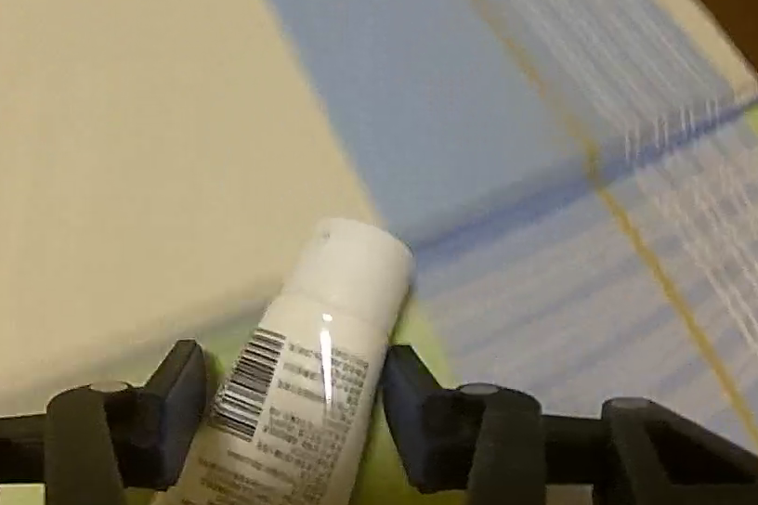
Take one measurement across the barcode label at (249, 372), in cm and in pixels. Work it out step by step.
Physical size ≈ 2.4 cm
Endpoints: (229, 432), (265, 329)
Apparent size = √((265 - 229)² + (432 - 329)²) = 109 px
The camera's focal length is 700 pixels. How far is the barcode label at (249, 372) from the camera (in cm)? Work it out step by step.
Depth = focal length × physical size / apparent size = 700 × 2.4 / 109 = 15.4 cm
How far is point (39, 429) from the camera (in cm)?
9.6
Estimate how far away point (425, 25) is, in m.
0.23
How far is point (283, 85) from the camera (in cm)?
21.6
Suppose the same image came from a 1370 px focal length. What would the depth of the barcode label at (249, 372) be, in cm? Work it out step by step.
Depth = focal length × physical size / apparent size = 1370 × 2.4 / 109 = 30.2 cm
